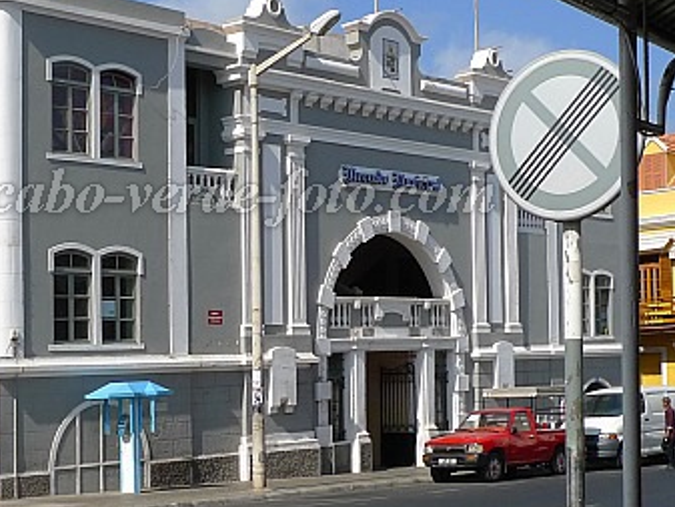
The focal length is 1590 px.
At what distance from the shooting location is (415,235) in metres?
40.4

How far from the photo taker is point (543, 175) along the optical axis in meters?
6.17

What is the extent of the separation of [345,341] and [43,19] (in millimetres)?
11189

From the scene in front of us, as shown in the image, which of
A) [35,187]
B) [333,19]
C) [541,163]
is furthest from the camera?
[333,19]

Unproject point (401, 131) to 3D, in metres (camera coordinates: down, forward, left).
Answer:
(-3.07, 40.17, -1.60)

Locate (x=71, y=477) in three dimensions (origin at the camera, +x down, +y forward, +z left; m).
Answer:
(4.46, 31.37, 5.28)

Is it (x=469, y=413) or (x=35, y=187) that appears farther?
(x=469, y=413)

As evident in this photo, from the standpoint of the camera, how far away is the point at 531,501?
27.5m

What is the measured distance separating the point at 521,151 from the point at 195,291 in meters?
28.6

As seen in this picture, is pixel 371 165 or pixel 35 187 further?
pixel 371 165

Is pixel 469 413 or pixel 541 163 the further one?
pixel 469 413

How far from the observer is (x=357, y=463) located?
37.8 metres

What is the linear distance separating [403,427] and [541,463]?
4.64 meters

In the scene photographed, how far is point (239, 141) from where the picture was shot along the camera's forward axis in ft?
117

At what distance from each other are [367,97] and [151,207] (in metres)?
7.50

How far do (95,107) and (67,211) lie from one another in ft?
7.41

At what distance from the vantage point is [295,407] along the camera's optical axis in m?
36.0

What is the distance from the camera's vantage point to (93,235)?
32.3m

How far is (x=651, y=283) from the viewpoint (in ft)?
199

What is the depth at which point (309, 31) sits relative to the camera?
120 ft

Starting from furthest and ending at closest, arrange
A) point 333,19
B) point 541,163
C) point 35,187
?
point 333,19 → point 35,187 → point 541,163

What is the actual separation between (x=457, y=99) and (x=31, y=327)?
15.4m

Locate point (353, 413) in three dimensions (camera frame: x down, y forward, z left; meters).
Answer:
(3.80, 38.09, -0.36)
